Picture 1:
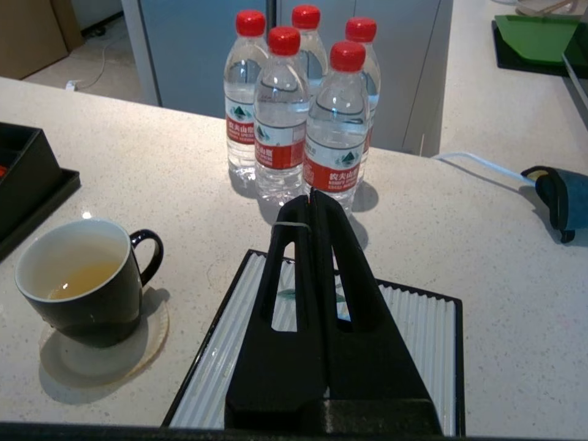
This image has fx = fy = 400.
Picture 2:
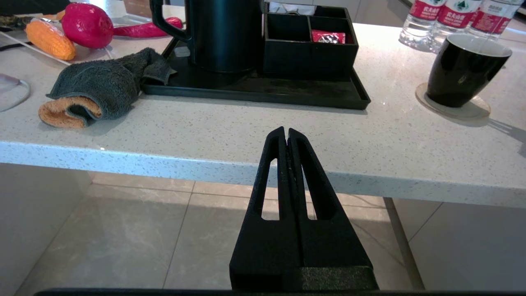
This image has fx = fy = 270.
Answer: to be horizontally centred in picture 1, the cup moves right.
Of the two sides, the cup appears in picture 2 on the right.
